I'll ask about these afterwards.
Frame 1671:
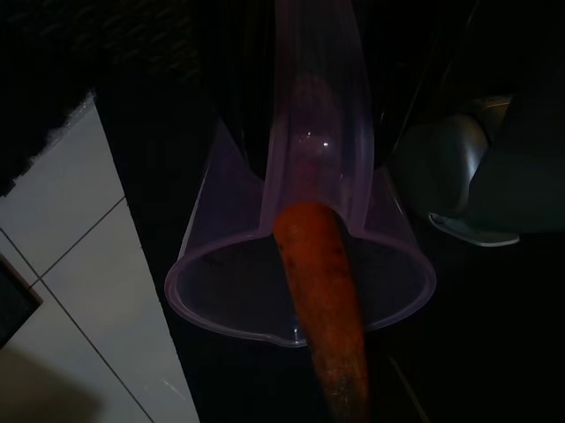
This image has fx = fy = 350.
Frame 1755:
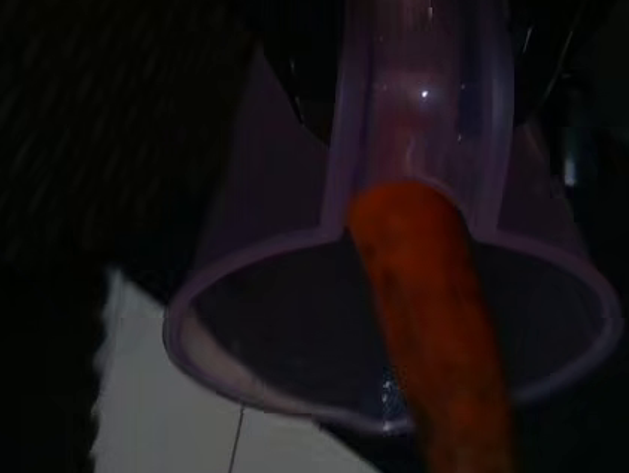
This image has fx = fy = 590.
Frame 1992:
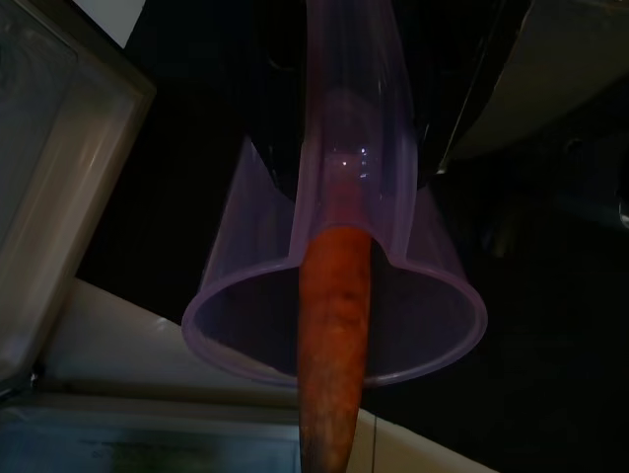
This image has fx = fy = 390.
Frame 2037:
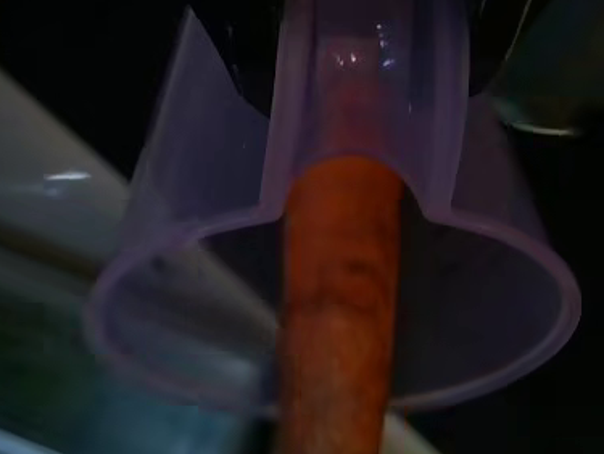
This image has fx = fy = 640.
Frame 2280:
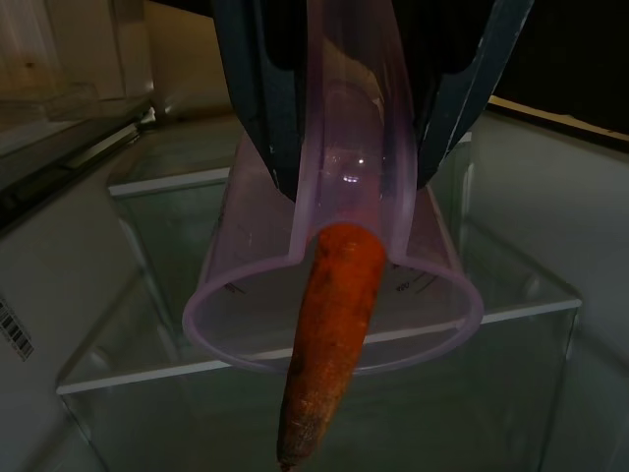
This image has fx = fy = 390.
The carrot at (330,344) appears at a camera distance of 10 centimetres.
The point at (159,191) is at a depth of 46 centimetres.
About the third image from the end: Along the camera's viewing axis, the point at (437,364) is 13 centimetres out.
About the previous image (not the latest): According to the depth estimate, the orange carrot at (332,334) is 9 centimetres from the camera.
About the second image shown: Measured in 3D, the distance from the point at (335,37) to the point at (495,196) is 3 centimetres.
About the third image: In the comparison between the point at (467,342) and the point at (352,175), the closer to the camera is the point at (352,175).
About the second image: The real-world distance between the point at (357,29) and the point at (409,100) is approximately 1 centimetre.
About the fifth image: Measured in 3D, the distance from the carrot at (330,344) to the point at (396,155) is 5 centimetres.
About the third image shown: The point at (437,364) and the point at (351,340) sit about 5 centimetres from each other.
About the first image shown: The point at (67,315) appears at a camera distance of 65 centimetres.
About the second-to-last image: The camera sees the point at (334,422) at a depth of 9 centimetres.
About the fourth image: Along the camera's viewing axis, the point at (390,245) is 9 centimetres out.
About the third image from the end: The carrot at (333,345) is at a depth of 9 centimetres.
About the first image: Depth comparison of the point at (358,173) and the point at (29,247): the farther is the point at (29,247).
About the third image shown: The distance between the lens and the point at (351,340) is 10 centimetres.
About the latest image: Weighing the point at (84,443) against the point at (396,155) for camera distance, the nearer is the point at (396,155).
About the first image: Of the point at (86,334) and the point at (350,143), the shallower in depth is the point at (350,143).
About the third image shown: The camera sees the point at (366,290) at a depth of 9 centimetres.
